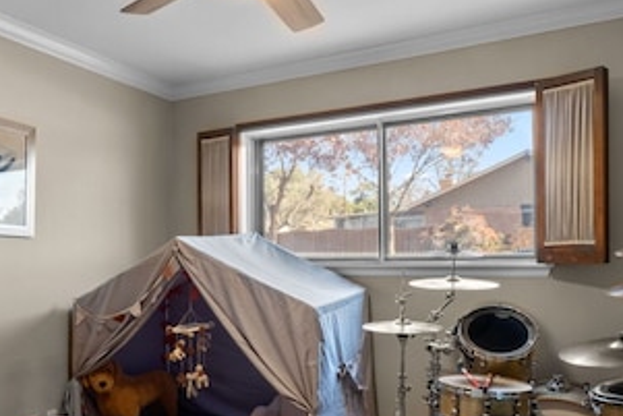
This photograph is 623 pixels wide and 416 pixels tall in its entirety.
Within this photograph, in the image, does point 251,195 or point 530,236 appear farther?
point 251,195

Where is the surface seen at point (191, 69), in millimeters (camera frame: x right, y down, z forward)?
(-961, -1064, 4323)

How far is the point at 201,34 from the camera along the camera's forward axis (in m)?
3.66

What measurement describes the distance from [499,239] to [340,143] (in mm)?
1348

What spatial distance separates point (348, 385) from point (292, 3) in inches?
85.7

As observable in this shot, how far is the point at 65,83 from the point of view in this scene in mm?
3742

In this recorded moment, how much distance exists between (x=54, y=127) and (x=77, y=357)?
5.14 feet

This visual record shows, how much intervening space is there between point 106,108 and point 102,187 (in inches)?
23.6

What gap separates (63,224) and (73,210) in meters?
0.14

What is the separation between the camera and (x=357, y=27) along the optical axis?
370cm

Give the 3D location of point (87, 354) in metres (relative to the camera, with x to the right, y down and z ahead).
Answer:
(-1.50, 0.98, 3.47)

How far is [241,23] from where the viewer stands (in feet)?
11.6

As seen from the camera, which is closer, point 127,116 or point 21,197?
point 21,197

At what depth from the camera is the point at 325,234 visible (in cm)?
432

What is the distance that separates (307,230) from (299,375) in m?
1.67

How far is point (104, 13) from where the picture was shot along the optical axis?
10.8 feet

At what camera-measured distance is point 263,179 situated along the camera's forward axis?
4618 mm

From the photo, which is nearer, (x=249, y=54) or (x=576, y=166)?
(x=576, y=166)

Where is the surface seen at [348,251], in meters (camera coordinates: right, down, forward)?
(0.25, 0.34, 4.23)

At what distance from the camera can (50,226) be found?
11.7 feet

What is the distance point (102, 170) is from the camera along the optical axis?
4.02 metres
